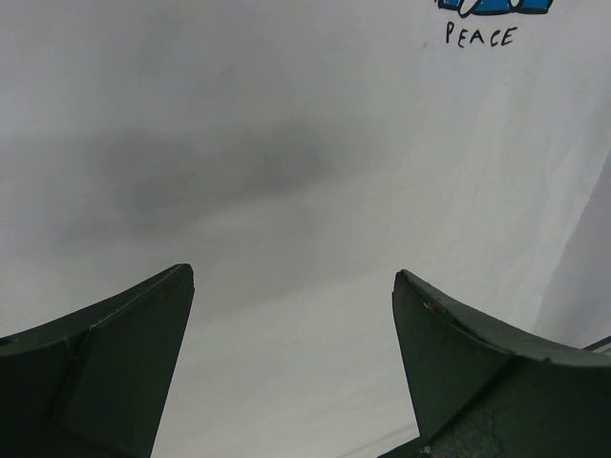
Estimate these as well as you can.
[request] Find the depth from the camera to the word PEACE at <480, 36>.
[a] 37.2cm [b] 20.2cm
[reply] b
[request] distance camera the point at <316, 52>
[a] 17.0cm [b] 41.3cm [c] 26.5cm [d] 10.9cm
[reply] a
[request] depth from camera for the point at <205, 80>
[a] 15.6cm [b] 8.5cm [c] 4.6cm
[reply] a
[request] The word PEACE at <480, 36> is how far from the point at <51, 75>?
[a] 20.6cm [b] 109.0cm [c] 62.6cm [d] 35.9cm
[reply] a
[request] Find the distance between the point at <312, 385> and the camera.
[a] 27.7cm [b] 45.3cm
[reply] a
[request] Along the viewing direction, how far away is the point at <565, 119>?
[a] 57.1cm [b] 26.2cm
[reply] b
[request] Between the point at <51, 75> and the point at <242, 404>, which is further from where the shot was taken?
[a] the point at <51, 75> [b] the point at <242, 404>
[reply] b
